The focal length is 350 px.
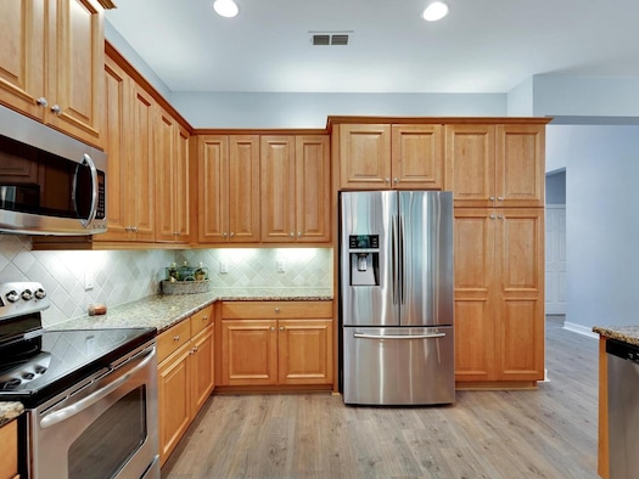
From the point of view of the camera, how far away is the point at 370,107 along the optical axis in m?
3.69

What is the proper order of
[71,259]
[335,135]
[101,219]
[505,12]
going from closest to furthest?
[101,219]
[71,259]
[505,12]
[335,135]

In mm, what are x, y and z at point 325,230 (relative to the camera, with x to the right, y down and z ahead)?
(57, -88, 3368)

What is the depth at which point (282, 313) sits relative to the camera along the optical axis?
313 centimetres

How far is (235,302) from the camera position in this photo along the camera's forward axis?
3.11 meters

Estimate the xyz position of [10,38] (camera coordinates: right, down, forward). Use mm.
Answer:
(-1067, -695, 1202)

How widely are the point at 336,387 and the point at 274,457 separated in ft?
3.33

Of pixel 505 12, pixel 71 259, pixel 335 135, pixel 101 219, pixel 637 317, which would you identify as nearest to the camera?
pixel 101 219

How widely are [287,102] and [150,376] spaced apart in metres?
2.92

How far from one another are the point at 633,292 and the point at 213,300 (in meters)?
5.18

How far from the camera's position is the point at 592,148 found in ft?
17.2

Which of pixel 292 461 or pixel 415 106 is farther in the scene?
pixel 415 106

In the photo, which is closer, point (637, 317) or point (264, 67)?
point (264, 67)

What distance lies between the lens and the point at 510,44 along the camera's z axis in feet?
9.47

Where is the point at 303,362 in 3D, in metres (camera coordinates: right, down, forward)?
(-0.14, 1.11, 3.13)

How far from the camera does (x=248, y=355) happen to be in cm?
311

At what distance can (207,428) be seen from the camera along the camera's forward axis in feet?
8.48

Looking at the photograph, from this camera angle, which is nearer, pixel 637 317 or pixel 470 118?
pixel 470 118

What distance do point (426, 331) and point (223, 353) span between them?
5.80 ft

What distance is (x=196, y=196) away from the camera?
3329 millimetres

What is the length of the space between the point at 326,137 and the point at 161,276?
2.07m

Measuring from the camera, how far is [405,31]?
8.78ft

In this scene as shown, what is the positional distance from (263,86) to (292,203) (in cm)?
126
